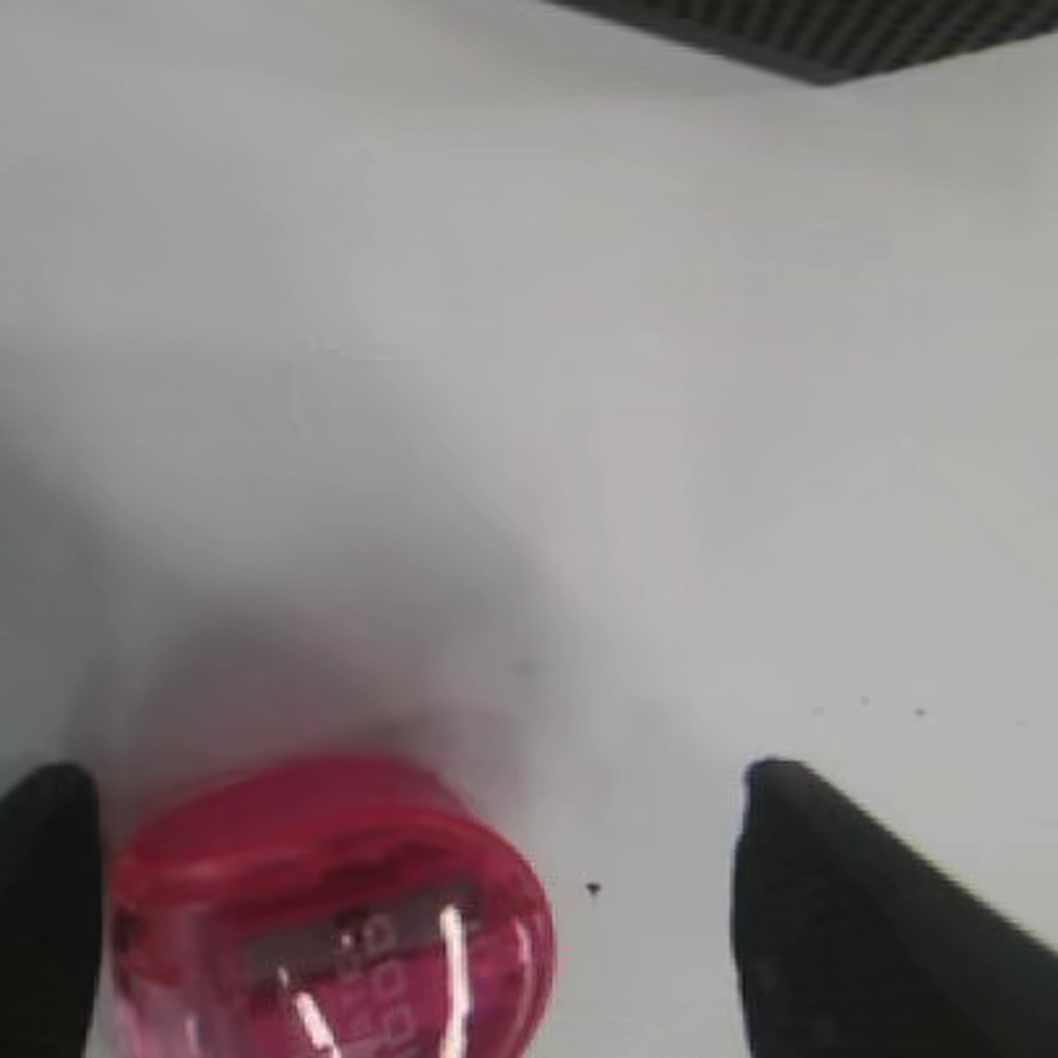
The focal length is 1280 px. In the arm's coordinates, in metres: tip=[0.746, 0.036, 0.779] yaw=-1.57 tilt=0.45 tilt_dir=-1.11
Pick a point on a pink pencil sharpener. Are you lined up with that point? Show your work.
Pink pencil sharpener: pixel (332, 965)
Spot straight below the gripper: (417, 856)
Error right in the picture ≈ -0.009 m
Error up in the picture ≈ -0.008 m
Picture right, in the arm's axes = (cos(yaw), sin(yaw)) = (cos(-1.57), sin(-1.57)) = (0.001, -1.000)
Picture up, in the arm's axes = (-sin(yaw), cos(yaw)) = (1.000, 0.001)
Move = error right × picture right + error up × picture up = -0.009 × (0.001, -1.000) + (-0.008) × (1.000, 0.001) = (-0.008, 0.009) m
Target = tip + move = (0.746, 0.036) + (-0.008, 0.009) = (0.738, 0.045) m
Length of the move = √((-0.008)² + 0.009²) = 0.012 m
Lined up (within 0.02 m)? 0.012 < 0.02, so yes
